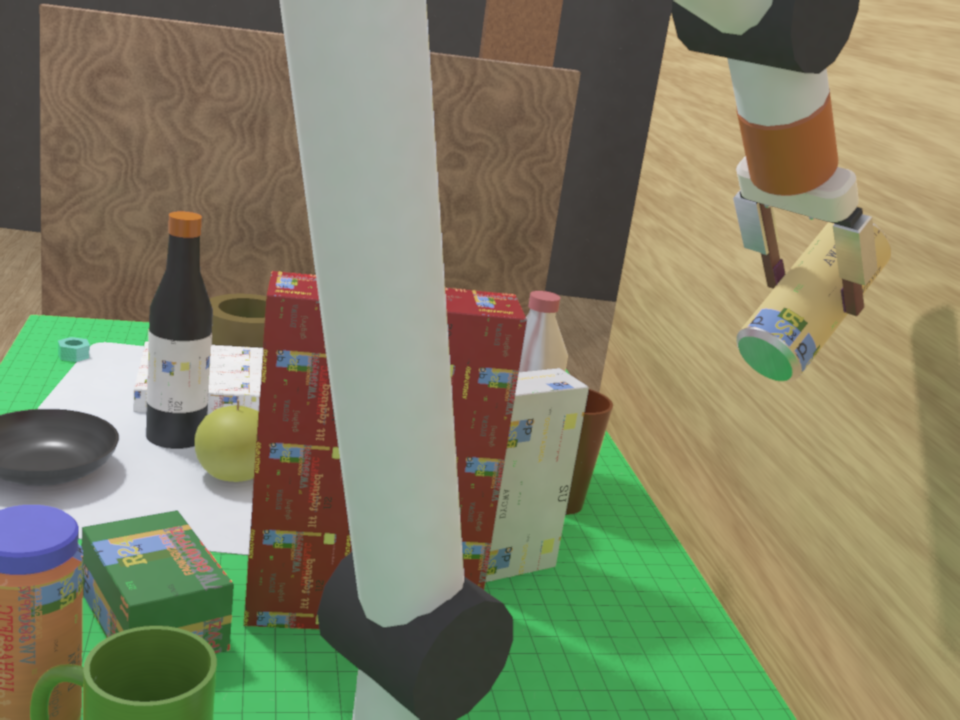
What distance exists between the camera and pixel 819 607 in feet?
3.115

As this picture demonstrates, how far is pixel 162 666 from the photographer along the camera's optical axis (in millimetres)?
645

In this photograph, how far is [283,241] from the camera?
5.010 feet

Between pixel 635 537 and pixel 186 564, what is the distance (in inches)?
17.43

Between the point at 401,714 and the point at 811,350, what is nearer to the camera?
the point at 401,714

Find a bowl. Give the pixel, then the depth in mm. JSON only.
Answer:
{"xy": [53, 445], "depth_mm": 1042}

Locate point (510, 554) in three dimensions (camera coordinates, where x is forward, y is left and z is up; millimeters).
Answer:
(934, -26, -167)

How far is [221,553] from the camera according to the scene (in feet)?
3.015

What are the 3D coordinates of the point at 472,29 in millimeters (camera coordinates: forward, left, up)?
(3649, 25, 1111)

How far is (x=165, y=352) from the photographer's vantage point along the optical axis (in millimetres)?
1046

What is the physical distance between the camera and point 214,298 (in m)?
1.374

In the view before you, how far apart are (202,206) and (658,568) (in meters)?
0.838

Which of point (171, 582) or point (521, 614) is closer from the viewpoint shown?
point (171, 582)

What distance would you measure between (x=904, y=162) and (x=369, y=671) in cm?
59.0

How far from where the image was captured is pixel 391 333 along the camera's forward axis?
46.9 cm

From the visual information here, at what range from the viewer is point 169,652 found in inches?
25.25

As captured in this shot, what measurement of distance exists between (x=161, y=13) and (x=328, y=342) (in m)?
3.453

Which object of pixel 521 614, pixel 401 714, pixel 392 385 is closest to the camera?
pixel 392 385

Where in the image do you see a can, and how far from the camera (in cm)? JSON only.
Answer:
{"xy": [801, 310], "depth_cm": 76.7}
